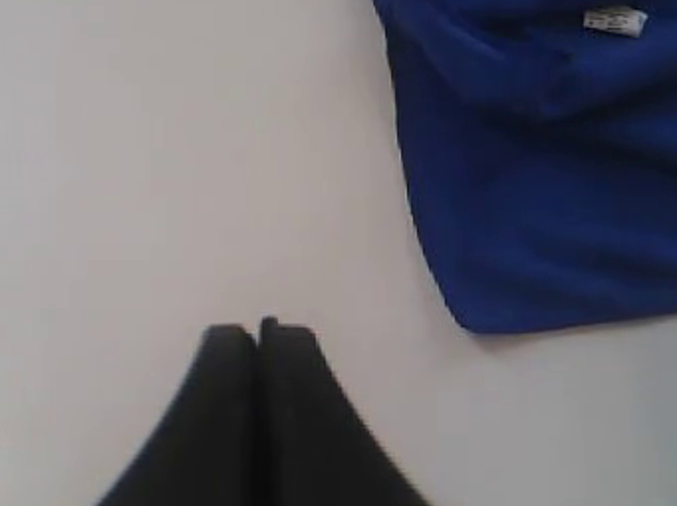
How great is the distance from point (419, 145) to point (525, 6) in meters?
0.085

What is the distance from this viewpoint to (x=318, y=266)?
1.444ft

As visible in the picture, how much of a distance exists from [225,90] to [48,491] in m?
0.197

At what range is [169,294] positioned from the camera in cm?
43.1

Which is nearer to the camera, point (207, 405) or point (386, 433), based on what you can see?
point (207, 405)

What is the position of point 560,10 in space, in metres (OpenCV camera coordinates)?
(0.107, -0.117, 0.473)

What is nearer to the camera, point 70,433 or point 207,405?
point 207,405

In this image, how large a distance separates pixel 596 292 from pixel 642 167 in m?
0.066

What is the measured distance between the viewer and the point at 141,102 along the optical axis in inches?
18.27

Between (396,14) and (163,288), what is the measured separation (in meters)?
0.174

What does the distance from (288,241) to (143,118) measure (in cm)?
9.4

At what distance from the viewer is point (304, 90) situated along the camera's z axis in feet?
1.545

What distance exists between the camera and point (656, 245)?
44.3 centimetres

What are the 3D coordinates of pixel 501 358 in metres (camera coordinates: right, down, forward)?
(0.068, 0.043, 0.431)

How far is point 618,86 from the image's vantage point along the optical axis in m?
0.451

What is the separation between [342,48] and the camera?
0.481 meters

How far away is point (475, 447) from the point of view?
0.416 metres

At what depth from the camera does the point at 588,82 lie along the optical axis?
17.60 inches

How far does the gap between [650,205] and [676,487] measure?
0.118 metres

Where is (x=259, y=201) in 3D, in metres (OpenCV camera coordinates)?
(-0.036, -0.024, 0.449)
